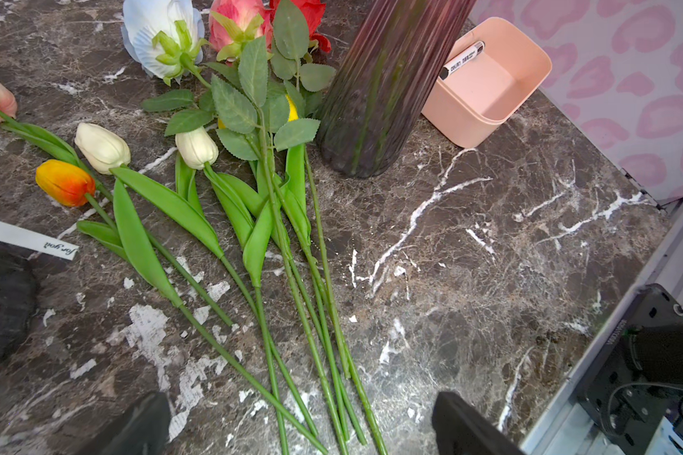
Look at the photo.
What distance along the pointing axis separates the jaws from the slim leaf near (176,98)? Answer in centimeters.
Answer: Roughly 25.9 cm ahead of the tips.
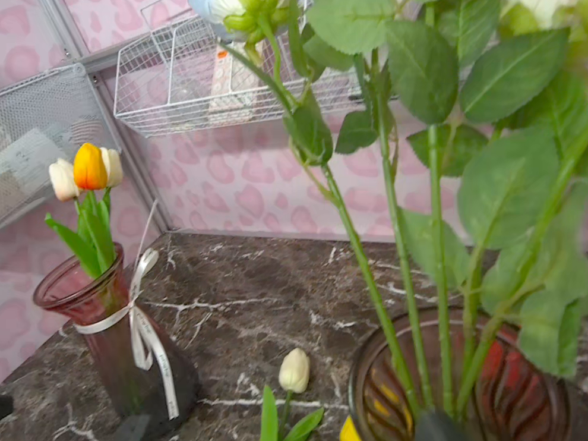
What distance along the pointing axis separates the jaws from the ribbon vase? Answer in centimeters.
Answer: Roughly 26.9 cm ahead of the tips.
